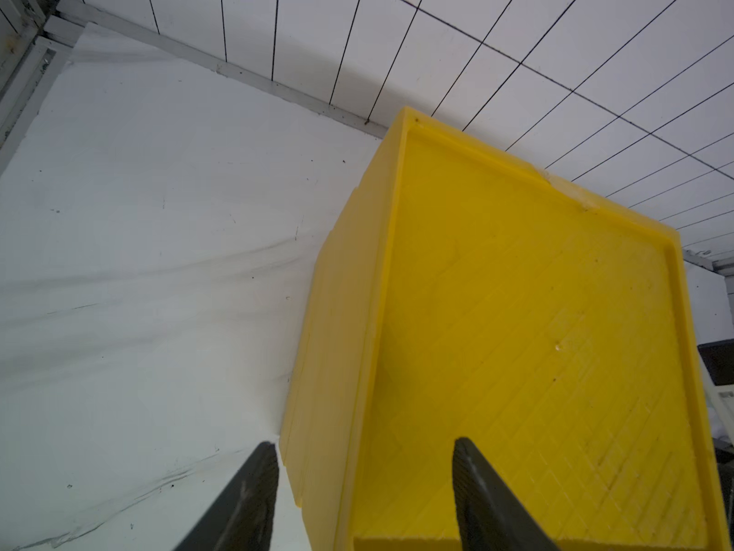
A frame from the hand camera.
[INFO] the point at (385, 166) compared to the point at (122, 418), nearer: The point at (385, 166).
[INFO] the point at (204, 526) depth from viewpoint: 0.062 m.
[INFO] farther from lens, the point at (121, 171) or the point at (31, 446): The point at (121, 171).
